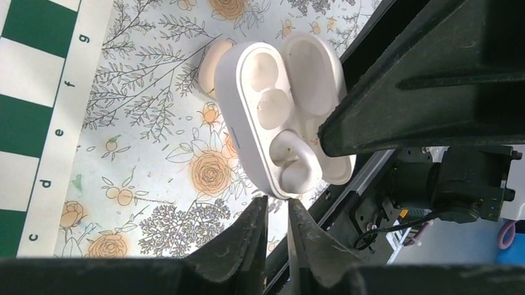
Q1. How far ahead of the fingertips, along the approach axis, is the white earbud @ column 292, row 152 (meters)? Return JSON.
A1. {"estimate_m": 0.006}

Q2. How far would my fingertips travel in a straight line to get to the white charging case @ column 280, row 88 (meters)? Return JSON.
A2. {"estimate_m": 0.052}

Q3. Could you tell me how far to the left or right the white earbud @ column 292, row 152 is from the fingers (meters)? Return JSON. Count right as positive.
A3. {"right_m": 0.007}

